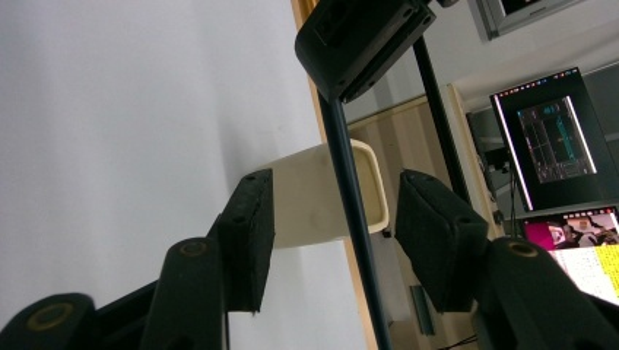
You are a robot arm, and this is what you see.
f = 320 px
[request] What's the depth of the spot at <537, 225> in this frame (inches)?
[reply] approx. 56.6 inches
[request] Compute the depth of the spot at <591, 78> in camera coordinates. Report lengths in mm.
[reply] approx. 1515 millimeters
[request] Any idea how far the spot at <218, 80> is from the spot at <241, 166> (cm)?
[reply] approx. 8.9 centimeters
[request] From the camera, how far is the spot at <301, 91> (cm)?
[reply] approx. 45.6 centimeters
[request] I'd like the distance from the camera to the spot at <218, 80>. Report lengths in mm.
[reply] approx. 315 millimeters
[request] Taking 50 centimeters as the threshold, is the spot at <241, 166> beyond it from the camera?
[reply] no
